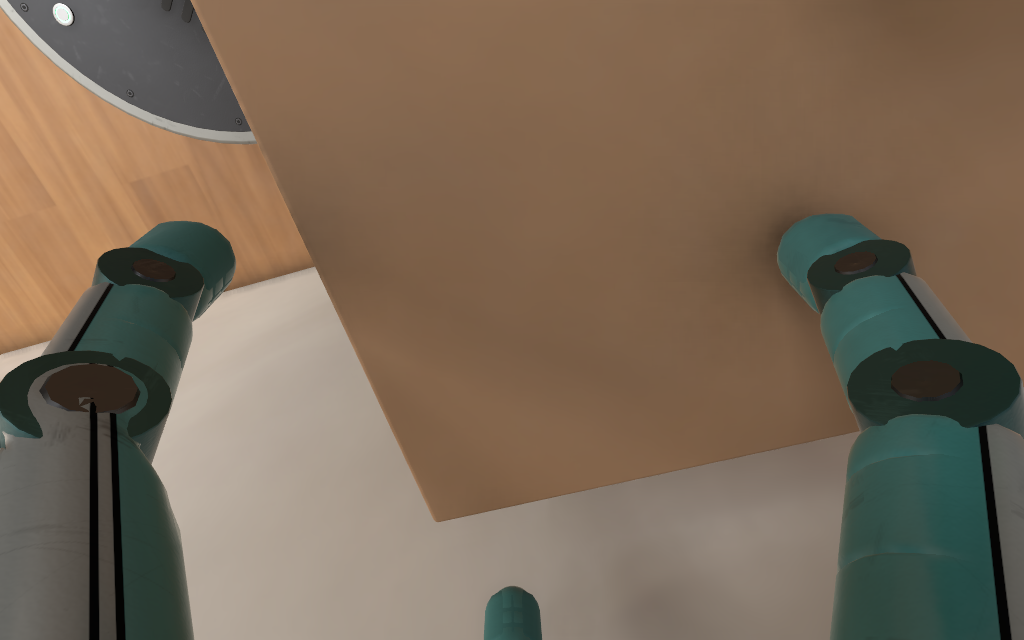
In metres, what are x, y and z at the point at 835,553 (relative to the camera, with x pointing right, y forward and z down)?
(0.132, 0.206, 0.095)

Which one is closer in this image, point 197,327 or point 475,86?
point 475,86

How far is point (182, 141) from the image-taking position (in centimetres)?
85.1

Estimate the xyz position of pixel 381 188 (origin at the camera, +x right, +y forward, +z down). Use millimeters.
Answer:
(-32, 122, -32)

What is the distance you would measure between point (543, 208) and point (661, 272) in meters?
0.036

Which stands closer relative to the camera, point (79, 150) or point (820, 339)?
point (820, 339)

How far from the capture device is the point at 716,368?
145mm

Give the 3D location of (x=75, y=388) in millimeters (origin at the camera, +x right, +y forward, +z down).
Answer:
(-57, 66, 9)

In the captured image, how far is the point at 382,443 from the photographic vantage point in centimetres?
36.6

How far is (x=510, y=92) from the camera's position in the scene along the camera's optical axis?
114 mm

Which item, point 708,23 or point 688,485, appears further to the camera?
point 688,485

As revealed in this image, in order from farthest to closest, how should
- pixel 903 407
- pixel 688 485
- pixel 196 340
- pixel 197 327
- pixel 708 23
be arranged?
pixel 197 327, pixel 196 340, pixel 688 485, pixel 708 23, pixel 903 407

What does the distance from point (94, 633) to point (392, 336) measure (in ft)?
0.315

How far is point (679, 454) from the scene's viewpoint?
0.158 meters

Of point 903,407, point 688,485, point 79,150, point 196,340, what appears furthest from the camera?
point 79,150

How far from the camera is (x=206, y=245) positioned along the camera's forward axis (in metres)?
0.110

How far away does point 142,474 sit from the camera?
62 mm

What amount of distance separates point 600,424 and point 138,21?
70.7 cm

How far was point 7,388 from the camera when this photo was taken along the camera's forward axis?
6.2 centimetres

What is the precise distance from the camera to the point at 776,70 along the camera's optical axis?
0.112m

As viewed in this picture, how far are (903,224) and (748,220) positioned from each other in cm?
4.0

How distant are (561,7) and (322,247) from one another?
79 mm

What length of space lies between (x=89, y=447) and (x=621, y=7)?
119 millimetres
